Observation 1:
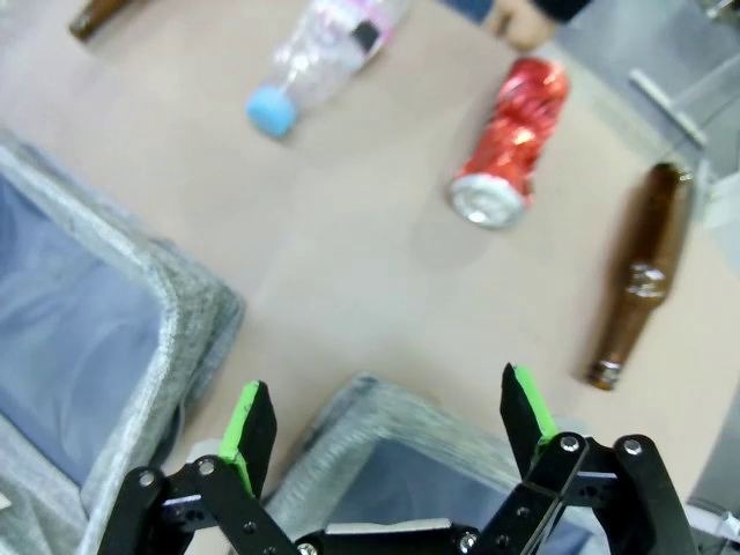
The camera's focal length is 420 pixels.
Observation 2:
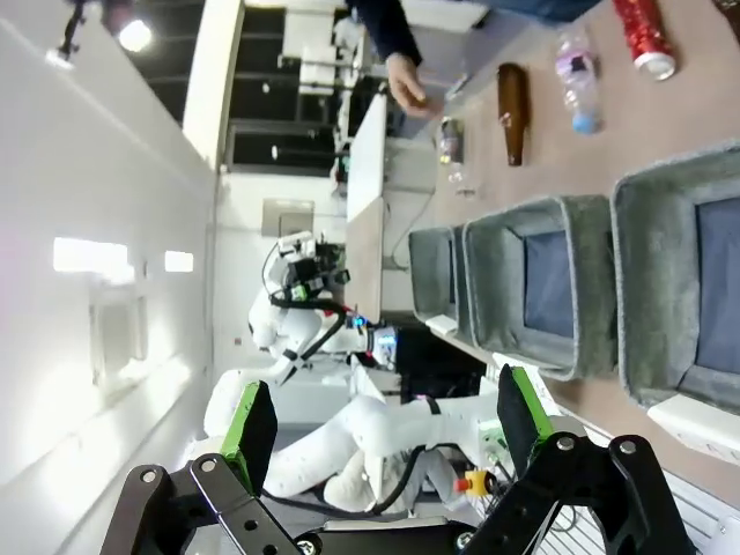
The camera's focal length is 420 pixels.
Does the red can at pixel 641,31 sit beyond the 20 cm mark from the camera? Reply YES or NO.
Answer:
YES
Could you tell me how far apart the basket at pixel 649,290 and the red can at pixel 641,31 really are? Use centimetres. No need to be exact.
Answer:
They're about 29 cm apart.
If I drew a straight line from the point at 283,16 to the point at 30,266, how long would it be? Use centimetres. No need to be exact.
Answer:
I get 551 cm.
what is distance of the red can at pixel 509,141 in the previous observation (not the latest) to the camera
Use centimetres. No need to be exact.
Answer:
Close to 25 cm.
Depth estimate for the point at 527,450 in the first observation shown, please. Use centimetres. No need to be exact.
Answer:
11 cm or so.
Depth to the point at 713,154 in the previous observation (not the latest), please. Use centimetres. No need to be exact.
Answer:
The camera is 128 cm from the point at 713,154 in the previous observation (not the latest).
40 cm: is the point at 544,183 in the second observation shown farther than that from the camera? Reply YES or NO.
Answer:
YES
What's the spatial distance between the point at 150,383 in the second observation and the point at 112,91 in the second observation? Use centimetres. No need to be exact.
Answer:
Straight line: 244 cm.
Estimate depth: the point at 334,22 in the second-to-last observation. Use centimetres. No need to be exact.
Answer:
It's roughly 24 cm from the lens.
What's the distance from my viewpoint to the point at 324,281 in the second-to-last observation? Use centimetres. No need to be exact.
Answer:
27 cm or so.
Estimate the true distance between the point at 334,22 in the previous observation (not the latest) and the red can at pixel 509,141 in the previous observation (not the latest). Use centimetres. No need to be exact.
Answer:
I'd say 14 cm.
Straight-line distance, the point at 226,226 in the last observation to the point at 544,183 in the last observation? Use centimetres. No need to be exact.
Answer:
Looks like 598 cm.
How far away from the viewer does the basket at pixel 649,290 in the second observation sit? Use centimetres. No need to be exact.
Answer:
36 cm from the camera.
